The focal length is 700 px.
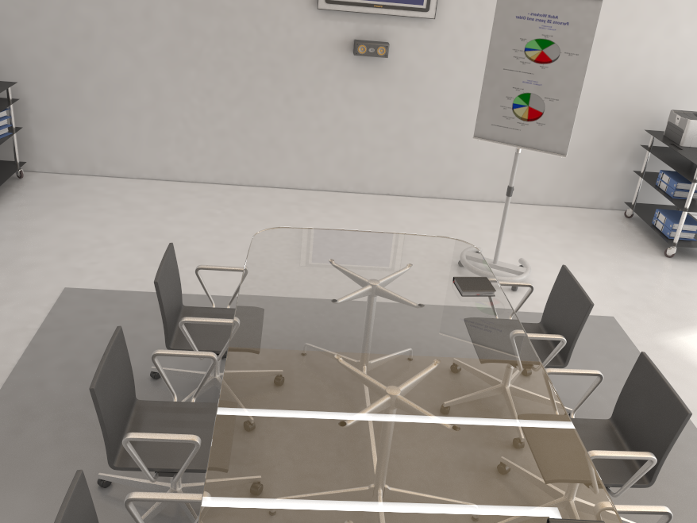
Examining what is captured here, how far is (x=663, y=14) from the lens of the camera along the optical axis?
6.14 meters

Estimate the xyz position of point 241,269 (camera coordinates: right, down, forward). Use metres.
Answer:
(-0.58, 0.04, 3.79)

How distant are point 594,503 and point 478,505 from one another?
0.41 m

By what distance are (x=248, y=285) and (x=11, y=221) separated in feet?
9.80

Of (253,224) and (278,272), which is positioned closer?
(278,272)

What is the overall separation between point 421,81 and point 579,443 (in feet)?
14.1

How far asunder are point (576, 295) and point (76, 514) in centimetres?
257

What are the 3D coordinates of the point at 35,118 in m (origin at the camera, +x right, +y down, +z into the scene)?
(-2.81, -1.28, 6.26)

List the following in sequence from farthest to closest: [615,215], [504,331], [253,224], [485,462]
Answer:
[615,215] → [253,224] → [504,331] → [485,462]

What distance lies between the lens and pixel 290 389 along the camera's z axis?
9.11 feet

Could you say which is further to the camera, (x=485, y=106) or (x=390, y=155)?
(x=390, y=155)

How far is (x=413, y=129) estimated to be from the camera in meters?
6.49

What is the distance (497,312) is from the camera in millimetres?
3474

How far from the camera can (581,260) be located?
5835mm

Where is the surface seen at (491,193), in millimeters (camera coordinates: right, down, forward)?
(1389, -663, 6825)

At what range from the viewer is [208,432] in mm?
2945

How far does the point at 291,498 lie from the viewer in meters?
2.28

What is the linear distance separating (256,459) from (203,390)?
1381 mm

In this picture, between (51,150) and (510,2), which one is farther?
(51,150)

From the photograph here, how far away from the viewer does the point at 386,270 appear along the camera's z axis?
12.4 feet

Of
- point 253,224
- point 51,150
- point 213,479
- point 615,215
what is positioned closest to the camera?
point 213,479

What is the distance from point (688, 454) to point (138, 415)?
9.26 feet

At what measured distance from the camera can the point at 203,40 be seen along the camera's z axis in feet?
19.8
